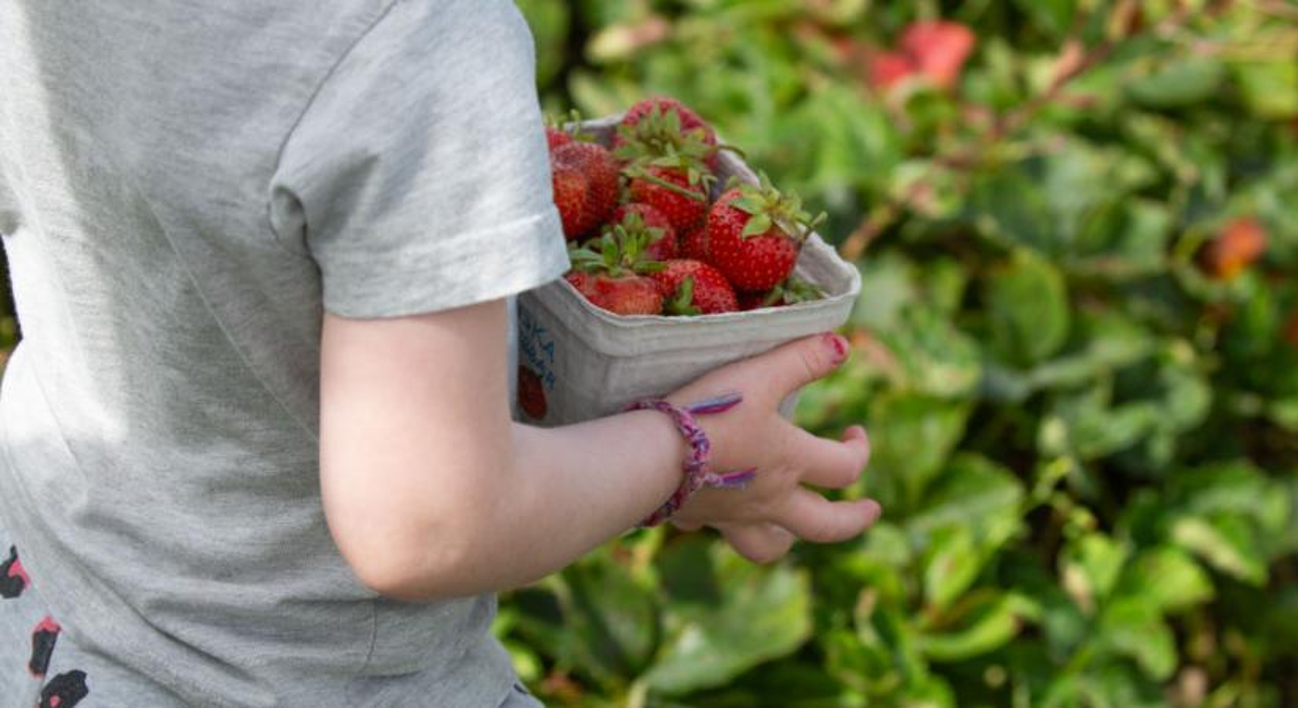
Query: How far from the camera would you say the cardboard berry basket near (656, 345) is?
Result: In camera coordinates, the cardboard berry basket near (656, 345) has a depth of 0.810 metres.
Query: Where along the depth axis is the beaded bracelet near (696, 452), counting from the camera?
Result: The beaded bracelet near (696, 452) sits 0.803 metres from the camera.
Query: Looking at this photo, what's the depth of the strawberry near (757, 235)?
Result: The strawberry near (757, 235) sits 0.848 metres from the camera.
